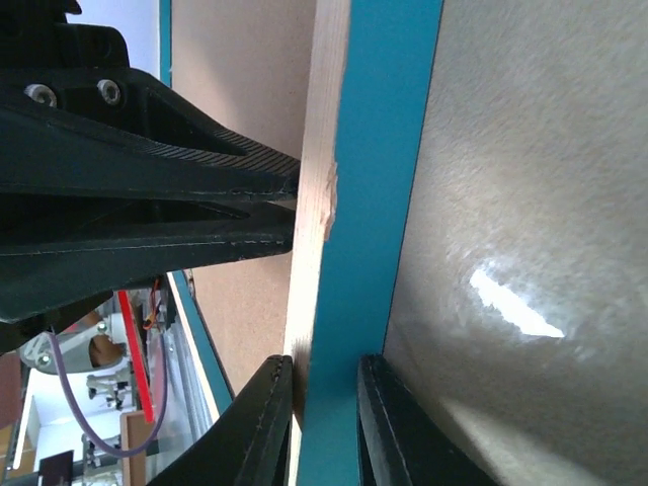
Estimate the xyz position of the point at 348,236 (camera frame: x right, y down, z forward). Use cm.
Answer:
(0.5, -0.1, 8.2)

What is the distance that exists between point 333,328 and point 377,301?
0.038 ft

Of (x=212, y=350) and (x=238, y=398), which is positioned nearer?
(x=238, y=398)

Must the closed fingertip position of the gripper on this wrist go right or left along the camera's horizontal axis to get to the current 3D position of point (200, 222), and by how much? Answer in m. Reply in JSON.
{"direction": "left", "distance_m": 0.032}

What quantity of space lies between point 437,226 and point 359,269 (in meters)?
0.019

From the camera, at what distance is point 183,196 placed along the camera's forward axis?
0.090 metres

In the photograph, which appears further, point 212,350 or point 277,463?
point 212,350

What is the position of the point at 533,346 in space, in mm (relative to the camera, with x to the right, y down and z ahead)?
(32, 16, 61)

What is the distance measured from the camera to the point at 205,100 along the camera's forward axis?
250 mm

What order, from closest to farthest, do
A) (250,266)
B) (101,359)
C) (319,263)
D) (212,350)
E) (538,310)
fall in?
(538,310), (319,263), (250,266), (212,350), (101,359)

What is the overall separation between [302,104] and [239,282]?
0.330 ft

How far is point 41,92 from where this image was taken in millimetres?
101

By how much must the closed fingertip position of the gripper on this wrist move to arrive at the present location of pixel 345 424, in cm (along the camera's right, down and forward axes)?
(0.5, 1.1, 0.0)

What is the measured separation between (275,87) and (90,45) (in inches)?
2.36

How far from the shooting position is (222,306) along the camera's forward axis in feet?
0.748

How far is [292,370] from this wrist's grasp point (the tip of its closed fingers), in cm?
0.9

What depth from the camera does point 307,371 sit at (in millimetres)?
89

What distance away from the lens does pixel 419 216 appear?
0.082 meters

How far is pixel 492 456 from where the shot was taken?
0.068 m

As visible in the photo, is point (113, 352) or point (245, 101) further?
point (113, 352)

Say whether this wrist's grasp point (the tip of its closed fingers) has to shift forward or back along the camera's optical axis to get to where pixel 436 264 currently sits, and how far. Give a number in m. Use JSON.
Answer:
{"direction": "back", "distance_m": 0.017}

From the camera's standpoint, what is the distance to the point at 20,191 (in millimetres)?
85

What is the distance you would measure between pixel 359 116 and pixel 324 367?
5.4cm

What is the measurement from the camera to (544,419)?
0.195 ft

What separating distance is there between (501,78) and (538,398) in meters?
0.051

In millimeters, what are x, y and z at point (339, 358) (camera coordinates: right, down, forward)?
(3, 27, 90)

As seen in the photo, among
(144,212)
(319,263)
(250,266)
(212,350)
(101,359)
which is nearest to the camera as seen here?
(319,263)
